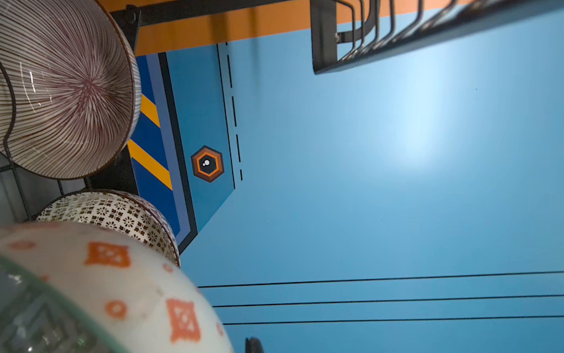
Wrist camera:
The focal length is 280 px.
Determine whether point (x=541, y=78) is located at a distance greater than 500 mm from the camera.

no

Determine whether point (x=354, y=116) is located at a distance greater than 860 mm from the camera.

no

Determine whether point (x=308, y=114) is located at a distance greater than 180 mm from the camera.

yes

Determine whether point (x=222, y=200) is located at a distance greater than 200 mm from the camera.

yes

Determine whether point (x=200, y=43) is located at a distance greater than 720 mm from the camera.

no

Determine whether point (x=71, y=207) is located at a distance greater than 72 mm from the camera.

yes

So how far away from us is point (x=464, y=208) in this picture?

about 409 mm

